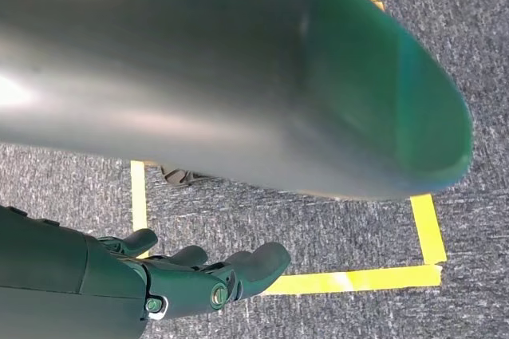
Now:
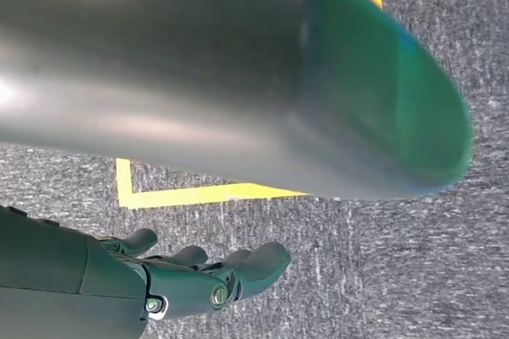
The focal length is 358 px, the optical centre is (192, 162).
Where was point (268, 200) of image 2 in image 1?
[298, 297]
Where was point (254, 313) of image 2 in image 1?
out of view
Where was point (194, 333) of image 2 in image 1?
out of view
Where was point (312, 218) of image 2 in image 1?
[348, 319]
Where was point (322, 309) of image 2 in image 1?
out of view
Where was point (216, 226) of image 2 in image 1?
[241, 324]
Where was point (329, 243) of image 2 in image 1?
out of view
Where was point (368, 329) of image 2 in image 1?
out of view
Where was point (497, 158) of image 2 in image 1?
out of view
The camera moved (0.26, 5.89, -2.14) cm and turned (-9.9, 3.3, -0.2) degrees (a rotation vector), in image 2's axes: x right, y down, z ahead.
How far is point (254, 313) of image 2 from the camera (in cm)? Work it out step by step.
In image 1: out of view, so can't triangulate
Depth by eye ≈ 73.4 cm
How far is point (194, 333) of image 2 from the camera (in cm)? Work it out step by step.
In image 1: out of view, so can't triangulate
Depth by eye ≈ 75.8 cm
